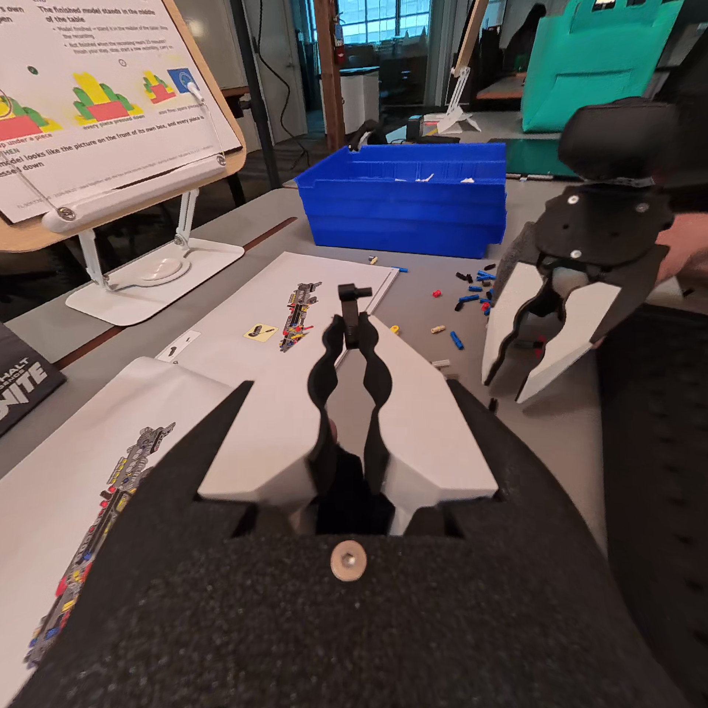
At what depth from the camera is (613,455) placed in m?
0.202

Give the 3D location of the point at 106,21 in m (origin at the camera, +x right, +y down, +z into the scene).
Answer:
(-0.258, -0.347, 0.310)

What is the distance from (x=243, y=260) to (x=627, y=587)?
0.535 metres

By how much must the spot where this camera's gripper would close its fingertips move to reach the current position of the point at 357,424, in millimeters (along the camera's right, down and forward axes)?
(3, 74, 96)

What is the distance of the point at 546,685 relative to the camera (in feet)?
0.125

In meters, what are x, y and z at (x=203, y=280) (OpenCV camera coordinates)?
(-0.222, -0.109, 0.438)

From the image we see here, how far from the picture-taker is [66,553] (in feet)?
0.631

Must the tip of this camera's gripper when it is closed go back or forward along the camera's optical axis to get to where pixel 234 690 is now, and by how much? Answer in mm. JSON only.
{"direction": "back", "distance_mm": 115}

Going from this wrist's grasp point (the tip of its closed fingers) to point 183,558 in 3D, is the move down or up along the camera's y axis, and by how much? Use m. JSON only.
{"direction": "down", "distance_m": 0.051}

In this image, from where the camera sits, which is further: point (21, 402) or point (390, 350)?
point (21, 402)

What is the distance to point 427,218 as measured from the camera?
40.4 cm

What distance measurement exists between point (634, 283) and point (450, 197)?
242mm

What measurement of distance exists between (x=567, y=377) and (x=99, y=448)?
1.322 ft

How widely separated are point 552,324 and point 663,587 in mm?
233

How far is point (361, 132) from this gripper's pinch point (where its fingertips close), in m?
0.735

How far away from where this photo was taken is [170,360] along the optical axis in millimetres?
317

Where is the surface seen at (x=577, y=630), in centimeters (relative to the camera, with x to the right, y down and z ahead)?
(3.2, 4.0, 4.3)

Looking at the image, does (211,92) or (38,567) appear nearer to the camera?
(38,567)

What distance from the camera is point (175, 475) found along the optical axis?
0.221ft

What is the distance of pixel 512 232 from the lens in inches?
18.86

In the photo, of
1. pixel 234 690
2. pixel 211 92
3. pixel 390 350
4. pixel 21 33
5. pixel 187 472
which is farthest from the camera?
pixel 211 92

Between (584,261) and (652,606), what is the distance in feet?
0.653

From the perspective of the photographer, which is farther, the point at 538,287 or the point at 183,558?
the point at 538,287

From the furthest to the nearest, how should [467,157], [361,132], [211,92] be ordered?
[361,132] → [467,157] → [211,92]

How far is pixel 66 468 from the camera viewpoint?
0.233m

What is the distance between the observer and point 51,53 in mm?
279

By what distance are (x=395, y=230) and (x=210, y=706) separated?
461 mm
